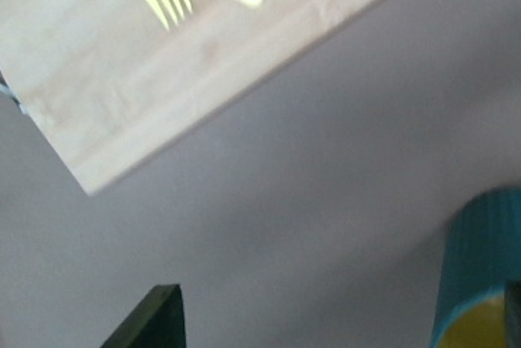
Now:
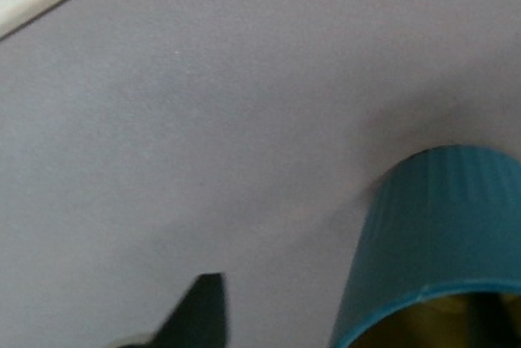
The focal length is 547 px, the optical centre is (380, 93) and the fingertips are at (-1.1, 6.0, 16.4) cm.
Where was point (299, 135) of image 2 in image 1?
[393, 189]
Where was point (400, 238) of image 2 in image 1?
[474, 258]
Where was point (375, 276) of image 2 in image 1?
[460, 283]
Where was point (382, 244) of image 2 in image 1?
[462, 262]
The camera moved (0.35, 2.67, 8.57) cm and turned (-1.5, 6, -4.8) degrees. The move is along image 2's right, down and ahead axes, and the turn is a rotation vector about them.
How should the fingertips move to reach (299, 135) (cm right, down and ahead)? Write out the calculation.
In image 1: (393, 189)
Lens distortion: small
With the camera's turn undone = (393, 189) rotated by (1.5, -6, 4.8) degrees = (328, 173)
Shift in y = 173 − 135 = 38 px
Pixels from centre = 173 − 93 = 80 px
Depth = (focal length × move down − pixels from centre × move ahead) / shift = (547 × 2.67 − 80 × 8.57) / 38 = (1460.49 − 685.6) / 38 = 774.89 / 38 = 20.4 cm
Right of the camera = (x − centre x) × depth / focal length = (299 − 380) × 20.4 / 547 = -3.0 cm
Down from the camera = (y − centre y) × depth / focal length = (135 − 93) × 20.4 / 547 = 1.6 cm
Offset = (right, down, depth) − fingertips = (-3.0, 1.6, 20.4) − (-1.1, 6.0, 16.4) = (-1.9, -4.4, 4.0) cm
If I closed now, would that point be between the fingertips? no
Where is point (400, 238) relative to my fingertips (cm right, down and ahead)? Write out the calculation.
In image 1: (474, 258)
Lens distortion: small
With the camera's turn undone = (474, 258) rotated by (1.5, -6, 4.8) degrees = (402, 246)
Shift in y = 246 − 238 = 8 px, too small to triangulate
Depth by eye ≈ 14.8 cm
Right of the camera = (x − centre x) × depth / focal length = (400 − 380) × 14.8 / 547 = 0.5 cm
Down from the camera = (y − centre y) × depth / focal length = (238 − 93) × 14.8 / 547 = 3.9 cm
Offset = (right, down, depth) − fingertips = (0.5, 3.9, 14.8) − (-1.1, 6.0, 16.4) = (1.6, -2.1, -1.6) cm
If I closed now, would that point be between the fingertips? no
